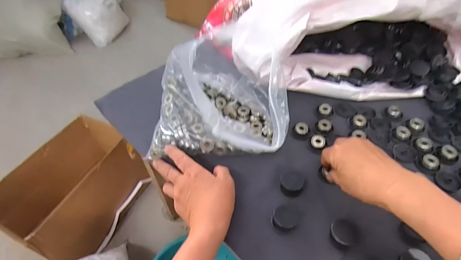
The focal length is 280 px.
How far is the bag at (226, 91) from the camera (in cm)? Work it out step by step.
Edges: (161, 98), (287, 98)
True span ~ 20.5 cm
Span in the image = 287 - 161 = 126 px
Distance from the camera = focal length * true span / span in the image = 280 * 20.5 / 126 = 45.6 cm
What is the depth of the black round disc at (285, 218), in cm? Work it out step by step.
Edges: (271, 218), (299, 218)
True span ~ 3.6 cm
Span in the image = 299 - 271 = 28 px
Distance from the camera = focal length * true span / span in the image = 280 * 3.6 / 28 = 36.0 cm
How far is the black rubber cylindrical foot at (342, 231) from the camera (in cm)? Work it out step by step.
Edges: (344, 218), (344, 248)
True span ~ 3.8 cm
Span in the image = 248 - 218 = 30 px
Distance from the camera = focal length * true span / span in the image = 280 * 3.8 / 30 = 35.5 cm
